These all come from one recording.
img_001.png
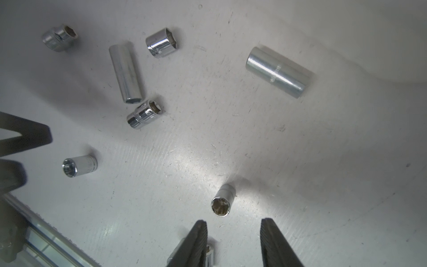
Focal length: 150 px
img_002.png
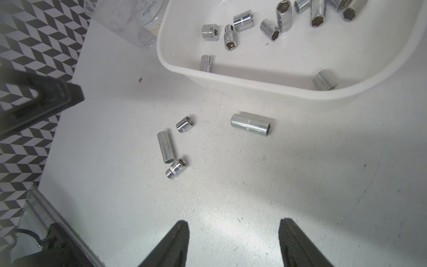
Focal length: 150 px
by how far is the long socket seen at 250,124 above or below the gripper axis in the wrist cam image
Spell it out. up by twenty-two millimetres
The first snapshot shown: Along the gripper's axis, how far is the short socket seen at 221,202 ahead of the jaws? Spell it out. twenty-six millimetres
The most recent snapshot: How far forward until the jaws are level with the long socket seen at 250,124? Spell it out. one hundred four millimetres
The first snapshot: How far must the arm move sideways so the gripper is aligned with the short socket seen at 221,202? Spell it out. left by four millimetres
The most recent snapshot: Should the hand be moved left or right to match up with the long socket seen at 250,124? right
